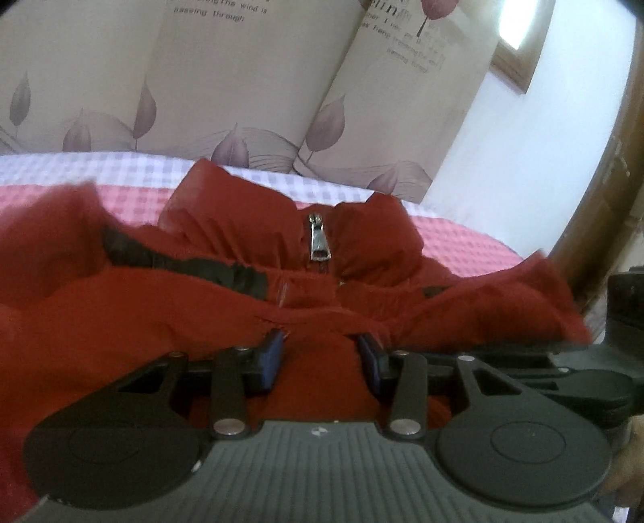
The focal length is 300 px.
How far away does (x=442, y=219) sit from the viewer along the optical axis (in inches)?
21.21

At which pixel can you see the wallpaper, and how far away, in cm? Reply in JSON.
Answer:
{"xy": [226, 73], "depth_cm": 31.2}

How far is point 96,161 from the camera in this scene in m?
0.313

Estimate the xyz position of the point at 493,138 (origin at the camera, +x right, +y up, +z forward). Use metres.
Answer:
(0.345, 0.261, 0.483)

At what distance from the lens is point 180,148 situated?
0.369 meters

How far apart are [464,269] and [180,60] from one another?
1.588 ft

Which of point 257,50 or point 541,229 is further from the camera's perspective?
point 541,229

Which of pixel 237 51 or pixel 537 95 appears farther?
pixel 537 95

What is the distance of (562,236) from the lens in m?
0.736

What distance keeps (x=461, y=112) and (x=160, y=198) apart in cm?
48.7

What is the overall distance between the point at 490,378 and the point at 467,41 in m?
0.501

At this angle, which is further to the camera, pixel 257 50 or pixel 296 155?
pixel 296 155

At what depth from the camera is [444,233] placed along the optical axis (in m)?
0.490

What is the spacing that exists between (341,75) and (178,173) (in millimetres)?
260

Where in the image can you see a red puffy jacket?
(226,306)

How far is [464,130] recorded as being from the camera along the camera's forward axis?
1.511ft

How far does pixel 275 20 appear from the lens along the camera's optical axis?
0.275 meters

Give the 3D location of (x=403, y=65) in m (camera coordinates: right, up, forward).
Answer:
(0.119, 0.290, 0.343)

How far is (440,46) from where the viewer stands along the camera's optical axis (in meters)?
0.326
